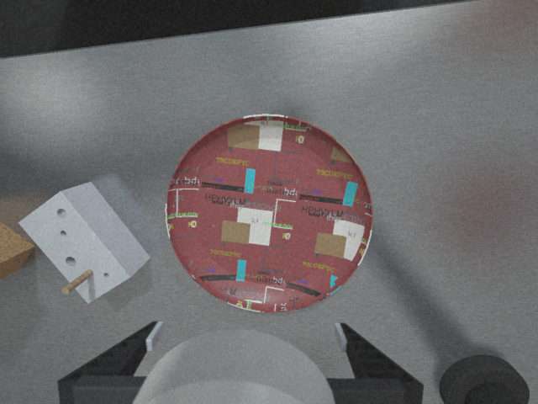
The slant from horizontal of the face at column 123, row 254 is 90 deg.
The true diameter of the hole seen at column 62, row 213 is 1.0 cm.
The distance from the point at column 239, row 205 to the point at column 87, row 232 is 15.0 cm.
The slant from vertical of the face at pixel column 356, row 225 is 56 deg.
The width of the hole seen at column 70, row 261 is 1.1 cm.
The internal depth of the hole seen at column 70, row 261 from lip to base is 1.0 cm.
